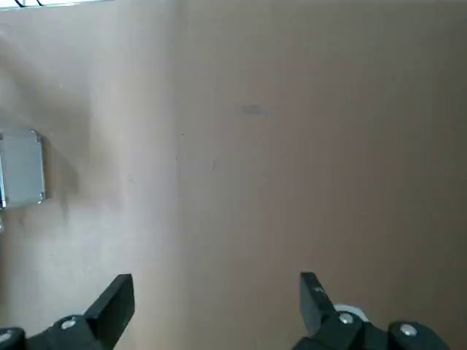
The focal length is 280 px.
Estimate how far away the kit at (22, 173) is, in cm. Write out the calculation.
True size ≈ 15.8 cm
Edges: (22, 129), (22, 205)
Size in the image = 205 − 129 = 76 px
Depth = focal length × true size / size in the image = 280 × 15.8 / 76 = 58.2 cm
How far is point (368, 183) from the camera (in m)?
0.619
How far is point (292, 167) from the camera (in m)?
0.623
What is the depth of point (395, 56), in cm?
59.8
